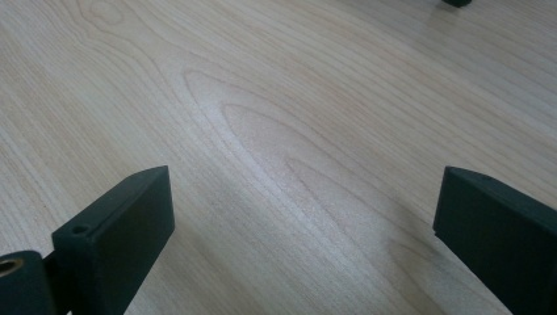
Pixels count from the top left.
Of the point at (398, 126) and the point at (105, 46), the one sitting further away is the point at (105, 46).
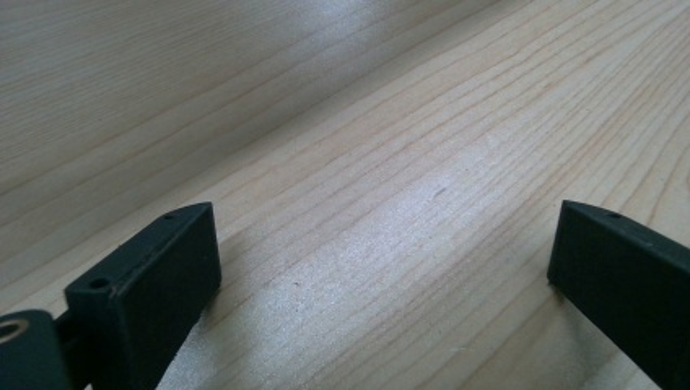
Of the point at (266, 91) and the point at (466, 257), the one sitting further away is the point at (266, 91).
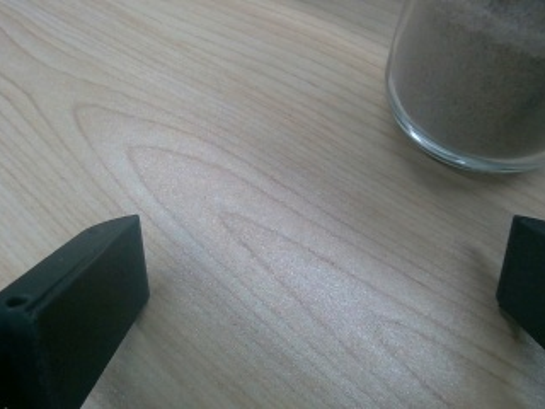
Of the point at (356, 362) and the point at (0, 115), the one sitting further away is the point at (0, 115).
